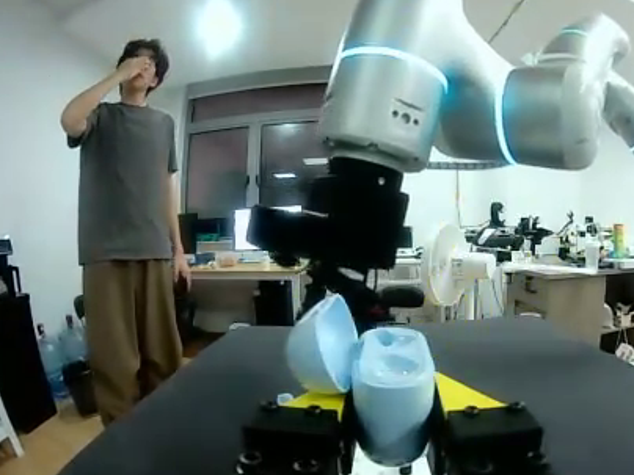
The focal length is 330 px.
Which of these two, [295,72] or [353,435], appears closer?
[353,435]

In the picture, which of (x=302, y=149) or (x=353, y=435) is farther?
(x=302, y=149)

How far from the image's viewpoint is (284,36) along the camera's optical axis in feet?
7.565

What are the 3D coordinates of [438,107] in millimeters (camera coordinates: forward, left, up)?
(233, -91, 104)

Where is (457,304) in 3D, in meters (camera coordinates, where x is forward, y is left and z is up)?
(1.315, -0.600, -0.294)

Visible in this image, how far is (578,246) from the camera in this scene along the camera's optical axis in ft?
5.945

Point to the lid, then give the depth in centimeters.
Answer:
(325, 344), 9.7 centimeters

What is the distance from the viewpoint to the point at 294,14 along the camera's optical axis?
79.29 inches

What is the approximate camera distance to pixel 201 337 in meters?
2.646

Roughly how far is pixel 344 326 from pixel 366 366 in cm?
1.6

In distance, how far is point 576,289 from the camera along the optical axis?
1.153m

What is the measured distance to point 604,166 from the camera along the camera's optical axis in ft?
7.421

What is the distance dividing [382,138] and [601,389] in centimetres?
38.4

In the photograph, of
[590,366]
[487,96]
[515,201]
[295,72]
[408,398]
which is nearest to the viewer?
[408,398]

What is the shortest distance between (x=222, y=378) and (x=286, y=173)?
2725 mm

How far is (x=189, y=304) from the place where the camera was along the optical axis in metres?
2.120

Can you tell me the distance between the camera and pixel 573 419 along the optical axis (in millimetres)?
221

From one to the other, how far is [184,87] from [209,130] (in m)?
0.599
